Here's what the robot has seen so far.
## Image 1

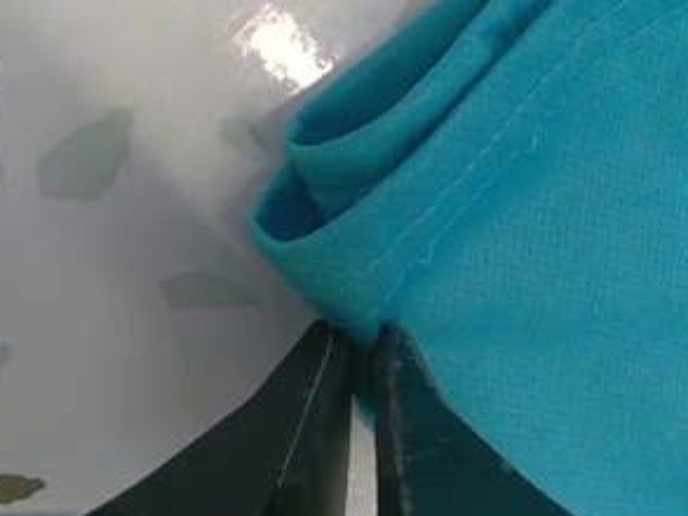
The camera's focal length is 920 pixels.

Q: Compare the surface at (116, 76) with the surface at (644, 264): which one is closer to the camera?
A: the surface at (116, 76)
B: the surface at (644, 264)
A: A
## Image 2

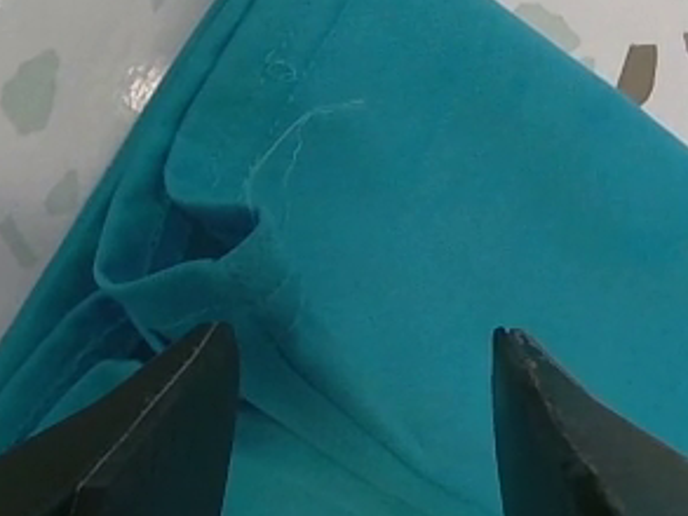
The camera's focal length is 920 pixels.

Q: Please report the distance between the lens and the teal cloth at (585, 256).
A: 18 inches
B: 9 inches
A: B
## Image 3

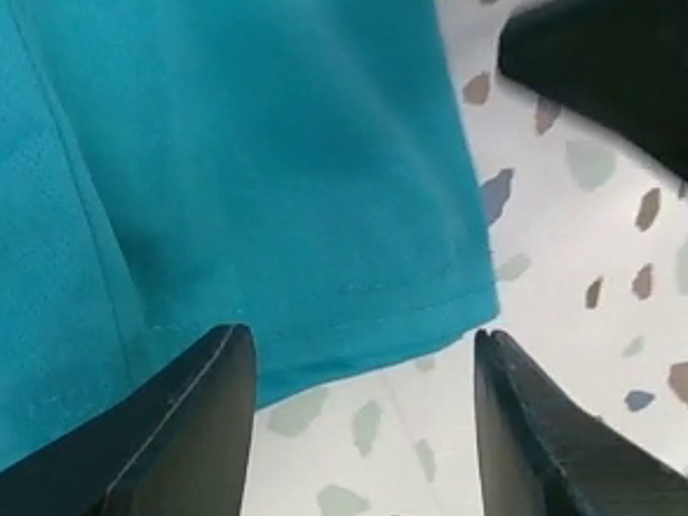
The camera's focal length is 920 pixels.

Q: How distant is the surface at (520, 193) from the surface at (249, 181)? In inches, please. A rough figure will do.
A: 3 inches
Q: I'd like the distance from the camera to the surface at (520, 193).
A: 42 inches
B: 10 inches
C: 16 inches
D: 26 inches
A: B
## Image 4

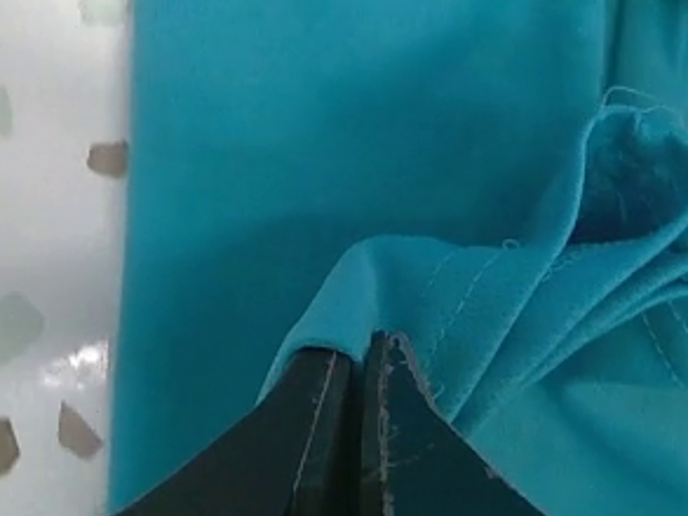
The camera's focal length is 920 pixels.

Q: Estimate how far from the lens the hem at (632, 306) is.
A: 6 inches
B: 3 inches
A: A
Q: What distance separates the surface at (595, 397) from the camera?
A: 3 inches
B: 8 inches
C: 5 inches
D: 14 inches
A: B
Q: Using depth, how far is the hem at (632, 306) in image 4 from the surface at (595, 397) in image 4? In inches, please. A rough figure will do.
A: 2 inches
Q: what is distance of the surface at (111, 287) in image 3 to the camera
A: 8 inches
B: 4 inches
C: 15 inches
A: A
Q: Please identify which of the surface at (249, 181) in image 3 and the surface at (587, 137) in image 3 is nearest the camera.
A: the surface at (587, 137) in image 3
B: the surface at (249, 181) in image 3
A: B
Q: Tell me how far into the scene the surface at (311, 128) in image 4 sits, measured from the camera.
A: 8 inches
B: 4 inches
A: A
